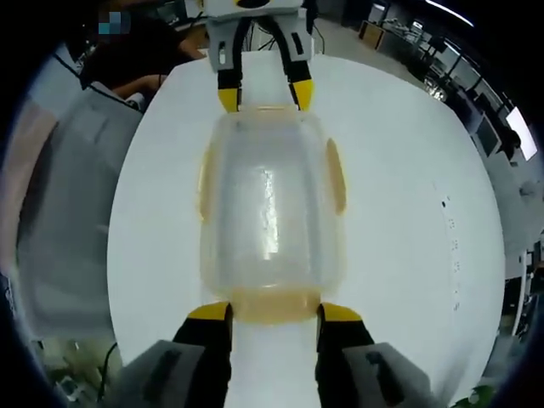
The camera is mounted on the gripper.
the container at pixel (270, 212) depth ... 19 cm
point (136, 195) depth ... 21 cm
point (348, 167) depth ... 23 cm
